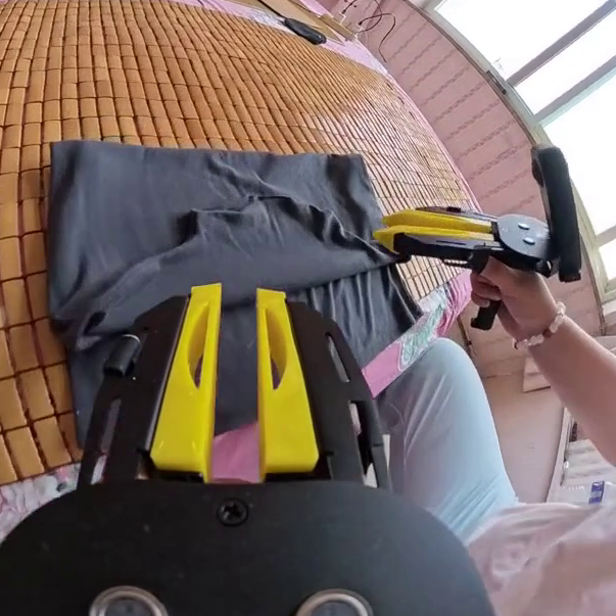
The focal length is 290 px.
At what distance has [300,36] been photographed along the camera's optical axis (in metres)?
0.780

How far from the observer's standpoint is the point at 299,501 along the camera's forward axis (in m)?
0.052

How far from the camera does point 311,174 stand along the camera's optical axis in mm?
479

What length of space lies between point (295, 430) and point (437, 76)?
2.367 metres

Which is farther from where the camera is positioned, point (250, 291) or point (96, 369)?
point (250, 291)

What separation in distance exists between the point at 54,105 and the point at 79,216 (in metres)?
0.219

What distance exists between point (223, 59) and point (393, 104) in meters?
0.838

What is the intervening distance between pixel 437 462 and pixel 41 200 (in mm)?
677

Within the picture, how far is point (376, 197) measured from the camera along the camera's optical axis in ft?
1.991

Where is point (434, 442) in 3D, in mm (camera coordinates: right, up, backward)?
(230, -233, -462)

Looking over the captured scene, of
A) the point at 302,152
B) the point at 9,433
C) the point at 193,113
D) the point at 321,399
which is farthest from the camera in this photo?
the point at 302,152

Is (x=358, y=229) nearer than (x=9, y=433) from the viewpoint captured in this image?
No

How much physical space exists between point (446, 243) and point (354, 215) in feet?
0.854

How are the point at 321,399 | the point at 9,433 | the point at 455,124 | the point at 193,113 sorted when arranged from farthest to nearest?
1. the point at 455,124
2. the point at 193,113
3. the point at 9,433
4. the point at 321,399

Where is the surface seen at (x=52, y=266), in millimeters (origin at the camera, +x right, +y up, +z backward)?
(-230, 36, -191)

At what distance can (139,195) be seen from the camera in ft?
0.913

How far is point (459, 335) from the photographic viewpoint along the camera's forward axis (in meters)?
2.142

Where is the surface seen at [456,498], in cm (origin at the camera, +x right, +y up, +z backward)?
(25.6, -30.5, -39.1)

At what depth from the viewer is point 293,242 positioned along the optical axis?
1.301 feet

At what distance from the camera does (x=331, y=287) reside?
1.347 feet

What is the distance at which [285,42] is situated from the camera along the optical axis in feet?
2.221

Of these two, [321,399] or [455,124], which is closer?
[321,399]

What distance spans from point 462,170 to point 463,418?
6.031ft
